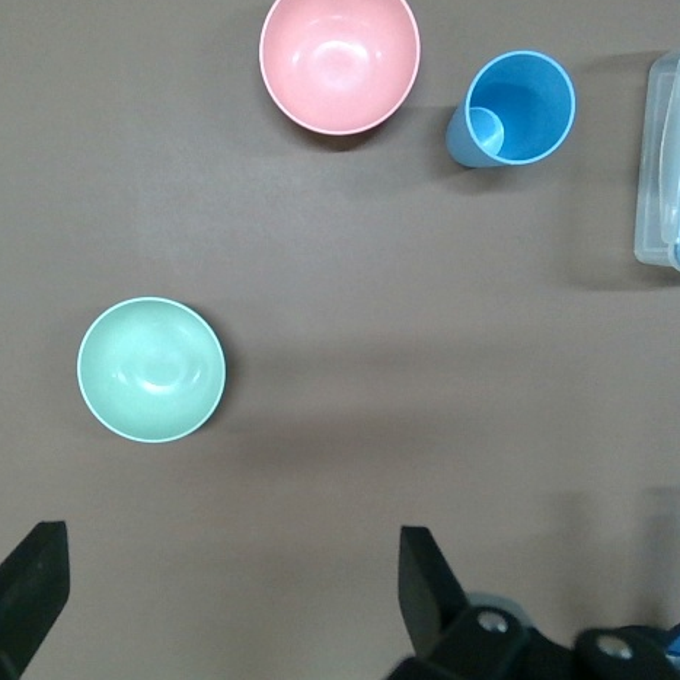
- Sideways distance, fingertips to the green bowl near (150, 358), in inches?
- 4.4 in to the left
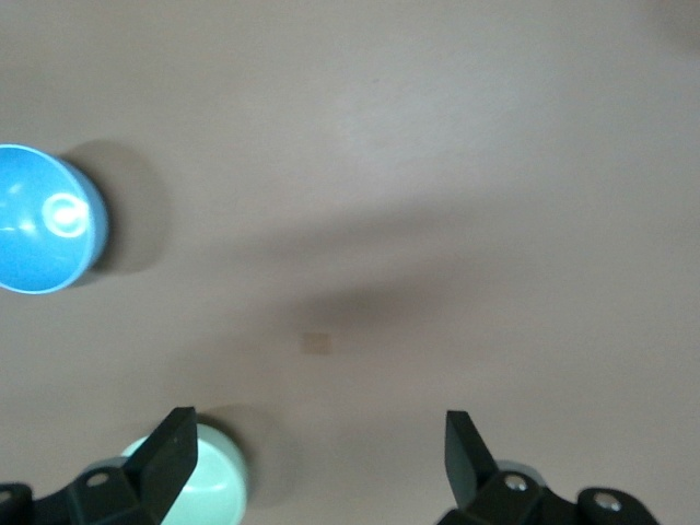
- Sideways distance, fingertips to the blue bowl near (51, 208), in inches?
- 11.1 in to the left
